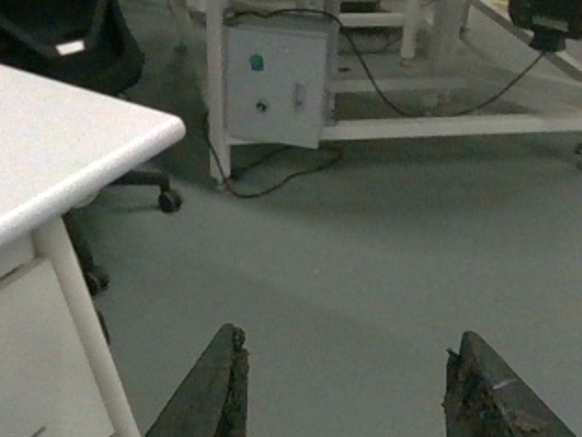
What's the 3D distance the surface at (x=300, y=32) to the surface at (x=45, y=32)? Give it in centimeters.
Approx. 62.9cm
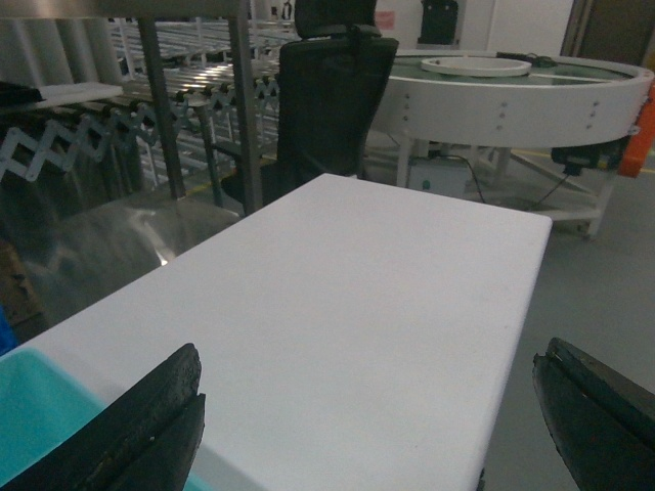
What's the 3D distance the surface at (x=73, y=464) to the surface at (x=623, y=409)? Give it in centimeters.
Approx. 9.6cm
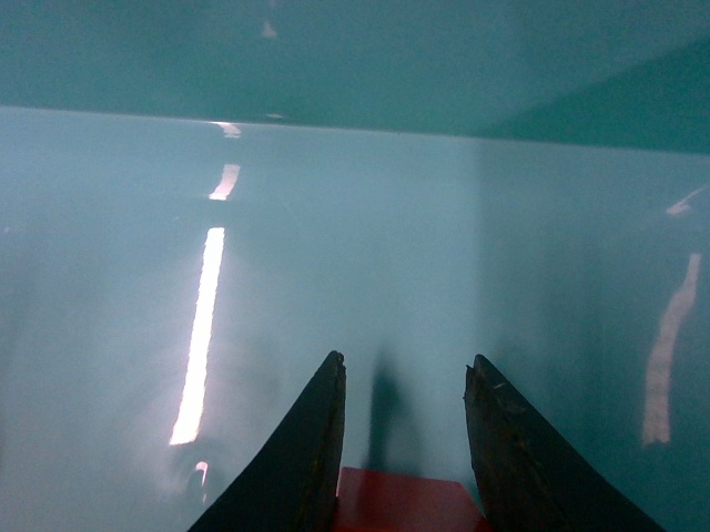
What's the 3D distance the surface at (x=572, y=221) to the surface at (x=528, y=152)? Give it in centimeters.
Approx. 2.4cm
